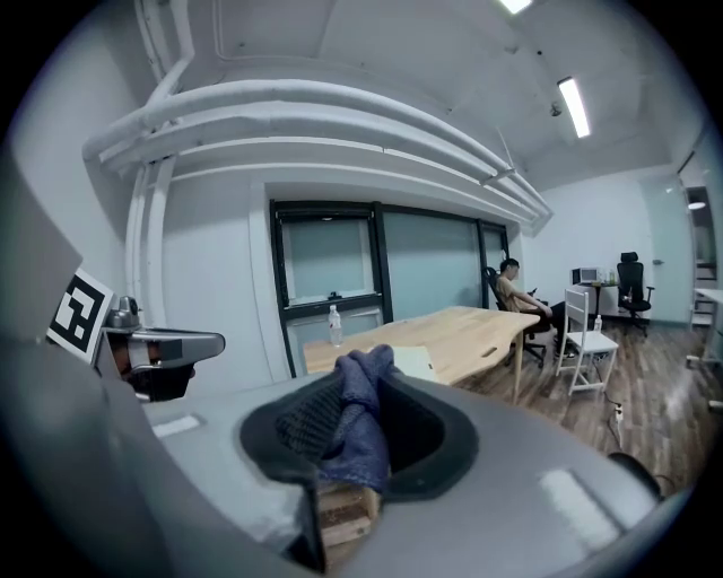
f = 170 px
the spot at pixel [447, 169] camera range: 1.4 m.
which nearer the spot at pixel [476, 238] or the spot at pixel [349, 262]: The spot at pixel [349, 262].
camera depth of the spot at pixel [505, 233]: 2.5 m.
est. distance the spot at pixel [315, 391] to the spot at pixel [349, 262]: 1.5 m.
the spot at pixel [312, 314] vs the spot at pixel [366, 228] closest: The spot at pixel [312, 314].
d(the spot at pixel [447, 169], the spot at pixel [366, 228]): 1.0 m.
